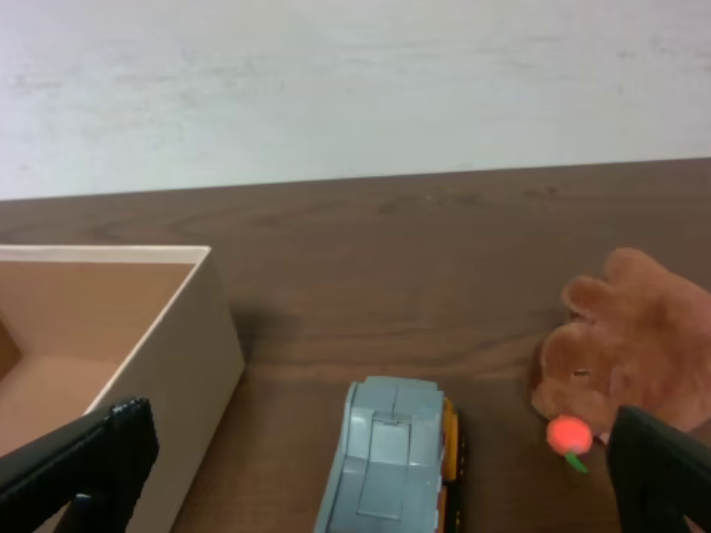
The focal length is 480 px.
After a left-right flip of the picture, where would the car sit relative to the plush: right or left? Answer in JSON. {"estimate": "right"}
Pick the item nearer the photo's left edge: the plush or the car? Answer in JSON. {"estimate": "the car"}
